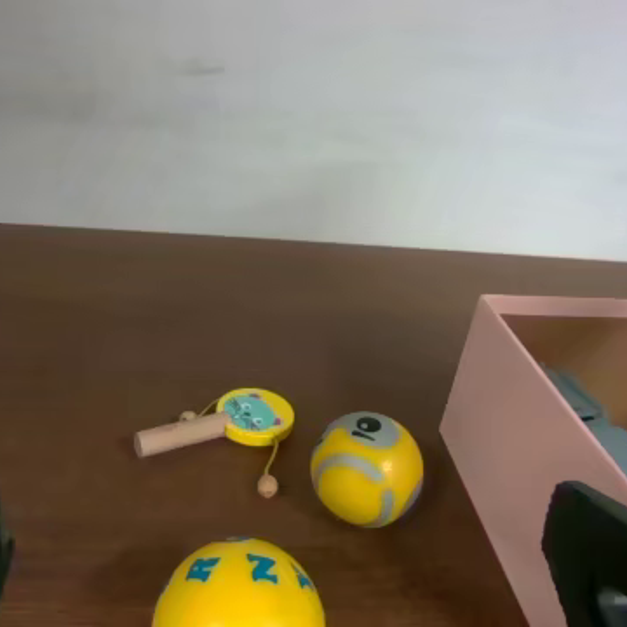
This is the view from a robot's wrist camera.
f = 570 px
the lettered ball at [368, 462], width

5.6 cm

